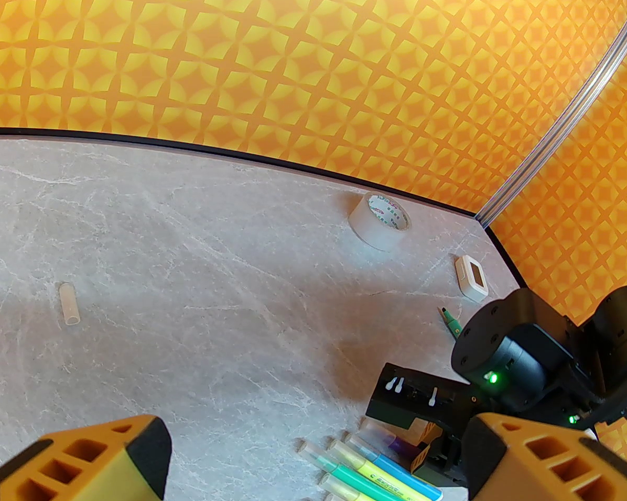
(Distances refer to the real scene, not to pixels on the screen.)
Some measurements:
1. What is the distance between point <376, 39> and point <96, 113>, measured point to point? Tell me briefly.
Looks like 43.3cm.
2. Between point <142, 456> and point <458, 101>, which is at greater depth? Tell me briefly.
I'd go with point <458, 101>.
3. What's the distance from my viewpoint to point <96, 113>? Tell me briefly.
Point <96, 113> sits about 40.9cm away.
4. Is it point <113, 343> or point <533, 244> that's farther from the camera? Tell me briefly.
point <533, 244>
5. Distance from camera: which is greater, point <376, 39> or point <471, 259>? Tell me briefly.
Point <471, 259> is the more distant one.
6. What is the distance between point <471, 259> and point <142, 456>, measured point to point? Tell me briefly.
~64.9cm
